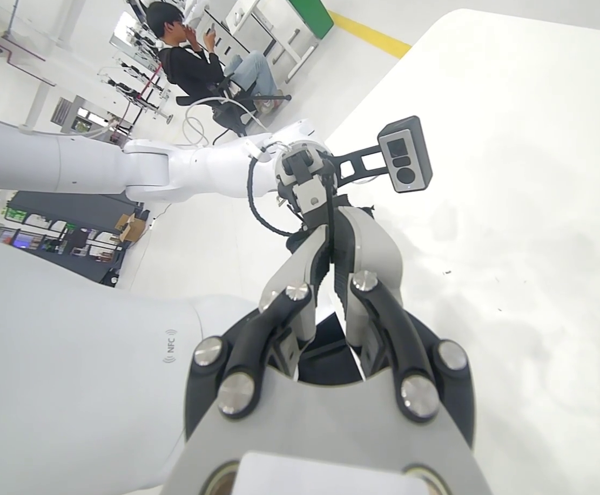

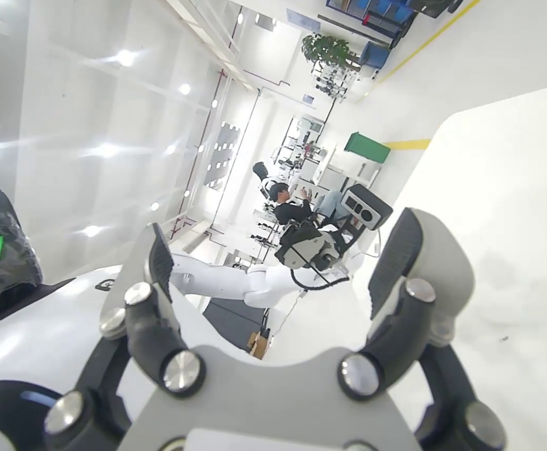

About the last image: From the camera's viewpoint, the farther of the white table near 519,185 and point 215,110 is point 215,110.
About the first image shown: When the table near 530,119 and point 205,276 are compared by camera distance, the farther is point 205,276.
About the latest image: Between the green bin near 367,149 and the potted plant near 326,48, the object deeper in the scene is the potted plant.
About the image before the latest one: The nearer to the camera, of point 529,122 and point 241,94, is point 529,122.
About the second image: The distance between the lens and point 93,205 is four hundred fifty-one centimetres.
